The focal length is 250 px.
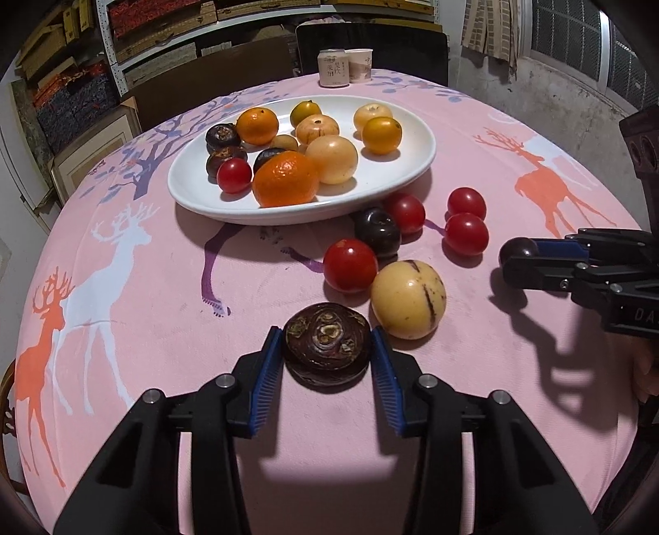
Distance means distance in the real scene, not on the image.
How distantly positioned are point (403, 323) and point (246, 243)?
0.396 ft

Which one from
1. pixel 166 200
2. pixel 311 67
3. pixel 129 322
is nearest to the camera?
pixel 129 322

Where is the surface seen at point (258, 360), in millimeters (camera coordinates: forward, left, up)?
(92, 26, -35)

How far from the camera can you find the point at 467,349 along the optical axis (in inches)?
4.63

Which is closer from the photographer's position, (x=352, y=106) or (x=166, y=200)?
(x=166, y=200)

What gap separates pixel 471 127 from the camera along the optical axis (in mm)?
287

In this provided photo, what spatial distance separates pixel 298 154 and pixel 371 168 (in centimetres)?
8.0

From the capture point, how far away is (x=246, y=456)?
3.69 inches

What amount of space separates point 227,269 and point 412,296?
0.389 ft

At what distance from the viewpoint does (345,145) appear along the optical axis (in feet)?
0.573

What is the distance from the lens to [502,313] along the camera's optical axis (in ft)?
0.416

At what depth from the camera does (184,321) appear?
140 mm

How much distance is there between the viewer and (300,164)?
0.503ft

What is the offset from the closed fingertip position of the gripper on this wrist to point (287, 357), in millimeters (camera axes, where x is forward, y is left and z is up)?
(-20, 17, -5)

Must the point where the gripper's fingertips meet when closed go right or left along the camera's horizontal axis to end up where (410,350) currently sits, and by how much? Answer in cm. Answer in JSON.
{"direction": "right", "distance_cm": 4.4}

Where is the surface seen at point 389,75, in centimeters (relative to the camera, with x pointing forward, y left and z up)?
(49.3, -16.5, 50.5)

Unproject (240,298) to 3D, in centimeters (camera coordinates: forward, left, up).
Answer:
(14.8, 5.2, -1.7)

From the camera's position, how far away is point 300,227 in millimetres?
180

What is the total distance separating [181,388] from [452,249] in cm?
19.2

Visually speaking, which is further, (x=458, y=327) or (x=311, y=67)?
(x=311, y=67)

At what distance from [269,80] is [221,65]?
10.65 inches

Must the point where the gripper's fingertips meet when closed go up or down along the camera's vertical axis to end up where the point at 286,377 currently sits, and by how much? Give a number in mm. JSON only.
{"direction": "down", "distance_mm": 19}

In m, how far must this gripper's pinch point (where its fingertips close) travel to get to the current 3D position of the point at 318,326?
0.023

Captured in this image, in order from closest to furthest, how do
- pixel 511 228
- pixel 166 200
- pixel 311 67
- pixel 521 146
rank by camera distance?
pixel 511 228 → pixel 166 200 → pixel 521 146 → pixel 311 67

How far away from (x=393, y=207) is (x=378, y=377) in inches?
4.17

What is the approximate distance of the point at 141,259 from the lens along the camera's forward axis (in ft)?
0.578

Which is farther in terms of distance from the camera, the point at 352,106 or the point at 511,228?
the point at 352,106
